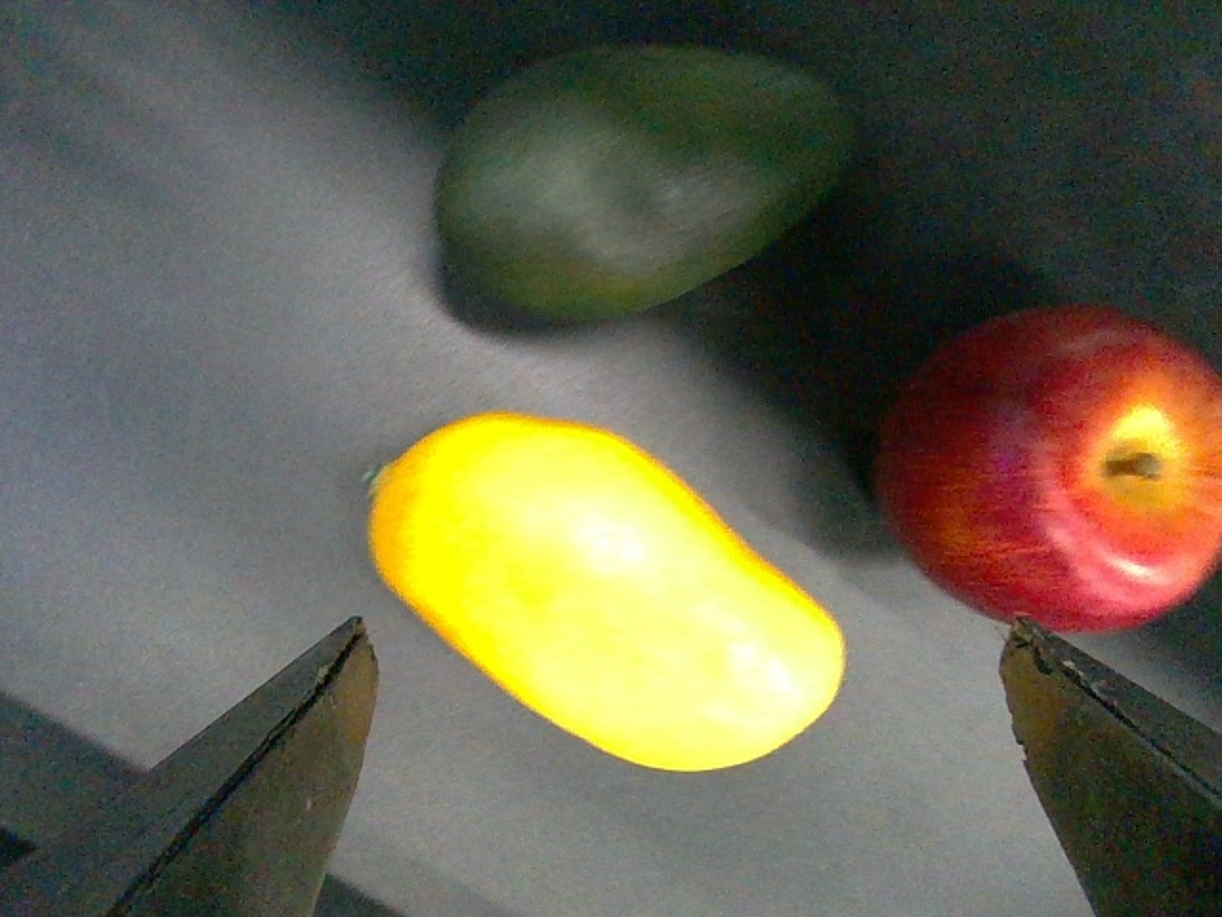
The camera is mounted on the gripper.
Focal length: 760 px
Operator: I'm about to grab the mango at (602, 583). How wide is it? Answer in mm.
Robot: 63 mm
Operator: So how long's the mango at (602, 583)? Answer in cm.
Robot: 11.0 cm
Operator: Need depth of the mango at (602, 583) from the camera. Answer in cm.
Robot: 16.0 cm
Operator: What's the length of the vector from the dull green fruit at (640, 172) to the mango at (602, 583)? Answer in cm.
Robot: 8.3 cm
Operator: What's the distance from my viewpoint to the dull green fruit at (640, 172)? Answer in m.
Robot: 0.149 m
